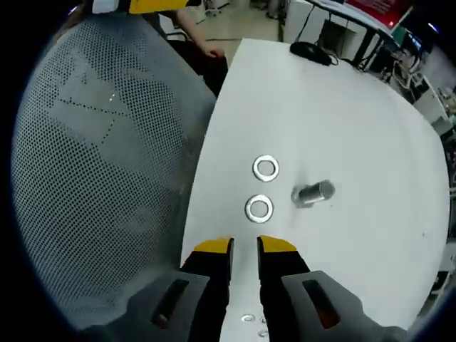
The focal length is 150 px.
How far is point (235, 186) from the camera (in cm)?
20.0
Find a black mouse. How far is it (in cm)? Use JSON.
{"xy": [303, 49], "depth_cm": 26.2}
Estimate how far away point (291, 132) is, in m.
0.22
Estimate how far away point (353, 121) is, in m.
0.22
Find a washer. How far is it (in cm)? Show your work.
Position in the image: (263, 158)
Endpoints: (266, 154), (266, 182)
Span in pixels = 182 - 154 = 28 px
True span ≈ 3.8 cm
Depth = focal length × true span / span in pixels = 150 × 3.8 / 28 = 20.4 cm
